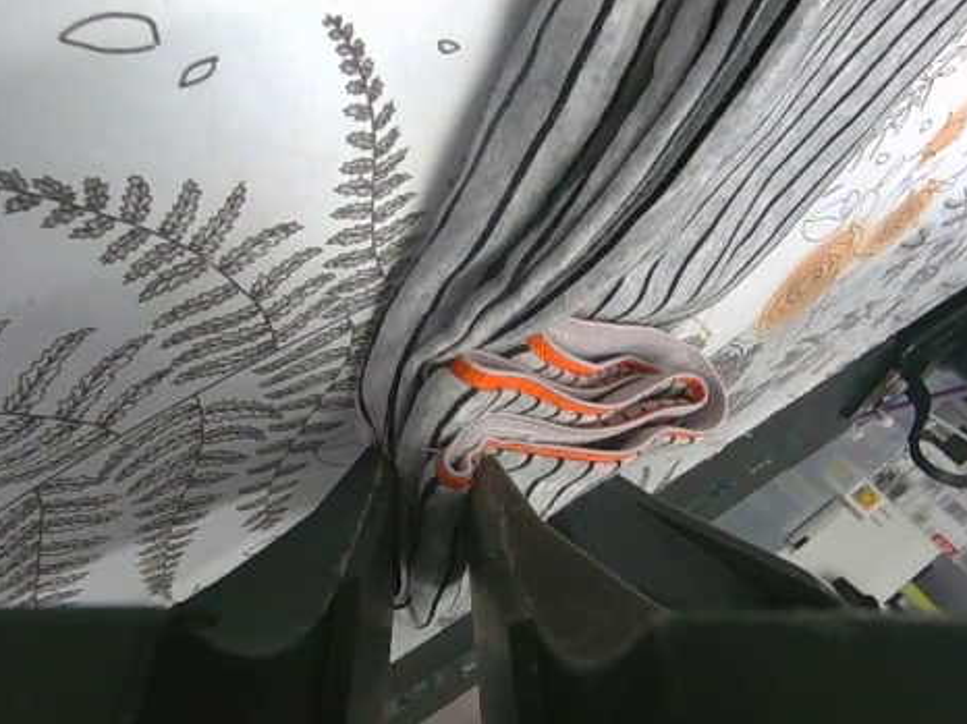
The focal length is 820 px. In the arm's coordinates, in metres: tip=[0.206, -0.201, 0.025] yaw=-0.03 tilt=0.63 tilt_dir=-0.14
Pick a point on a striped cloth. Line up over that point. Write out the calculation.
Striped cloth: at (733, 17)
Spot straight below the gripper: (430, 466)
Error right in the picture ≈ 0.043 m
Error up in the picture ≈ 0.076 m
Picture right, in the arm's axes = (cos(yaw), sin(yaw)) = (cos(-0.03), sin(-0.03)) = (1.000, -0.030)
Picture up, in the arm's axes = (-sin(yaw), cos(yaw)) = (0.030, 1.000)
Move = error right · picture right + error up · picture up = 0.043 · (1.000, -0.030) + 0.076 · (0.030, 1.000) = (0.045, 0.075) m
New position = tip + move = (0.206, -0.201) + (0.045, 0.075) = (0.251, -0.126) m
Distance to move = √(0.045² + 0.075²) = 0.087 m
Lined up already (within 0.02 m)? 0.087 ≥ 0.02, so no
